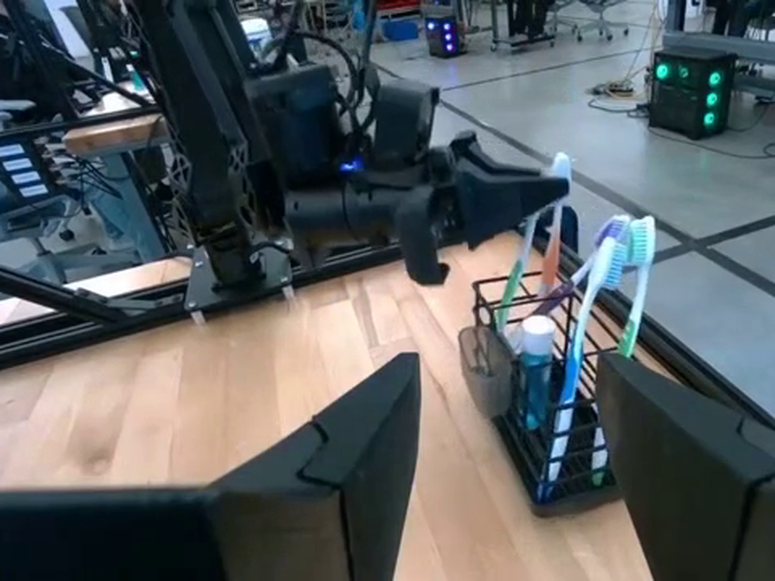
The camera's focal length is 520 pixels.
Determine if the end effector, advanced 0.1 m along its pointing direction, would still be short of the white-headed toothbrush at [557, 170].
yep

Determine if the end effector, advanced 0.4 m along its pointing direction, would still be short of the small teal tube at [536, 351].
nope

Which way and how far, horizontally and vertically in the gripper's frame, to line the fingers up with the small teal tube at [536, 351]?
right: 3.6 cm; down: 10.8 cm

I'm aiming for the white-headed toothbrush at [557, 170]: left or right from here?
right

